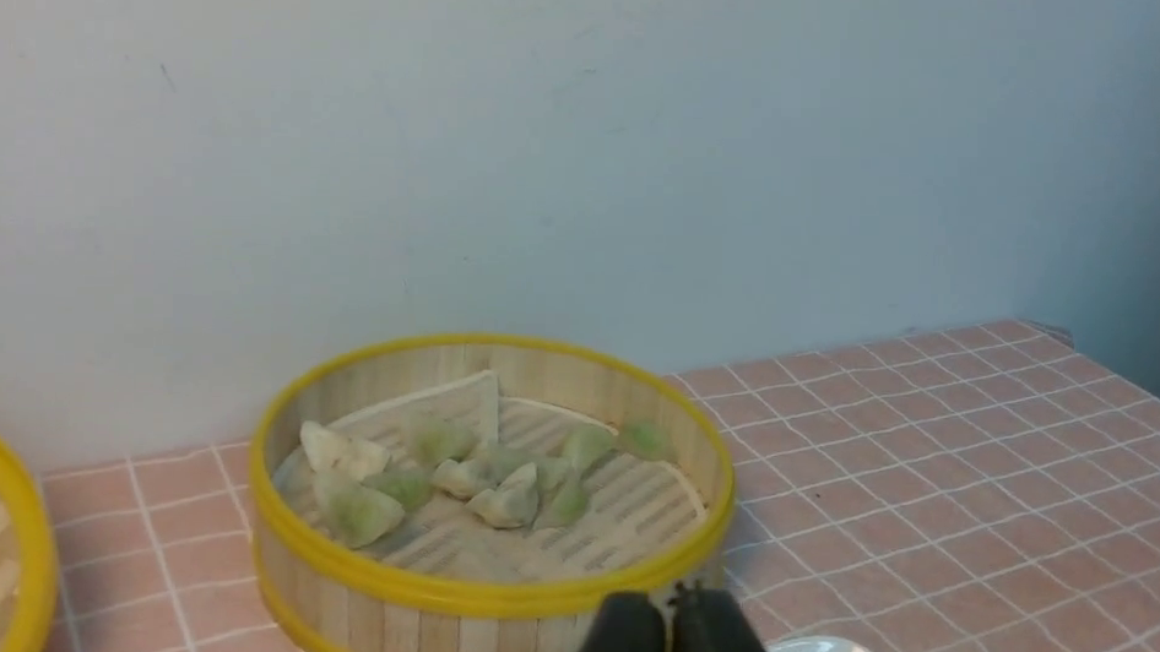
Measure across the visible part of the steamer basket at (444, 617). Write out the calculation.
Physical size ≈ 23.2 cm
Opposite edges: (256, 522), (727, 522)
Size in the image = 727 - 256 = 471 px
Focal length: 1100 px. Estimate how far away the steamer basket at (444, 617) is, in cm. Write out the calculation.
Distance from the camera = focal length · physical size / size in the image = 1100 · 23.2 / 471 = 54.2 cm
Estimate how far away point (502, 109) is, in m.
0.670
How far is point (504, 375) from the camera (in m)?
0.717
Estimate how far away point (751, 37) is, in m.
0.734
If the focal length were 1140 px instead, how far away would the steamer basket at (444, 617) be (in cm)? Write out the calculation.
Distance from the camera = focal length · physical size / size in the image = 1140 · 23.2 / 471 = 56.2 cm
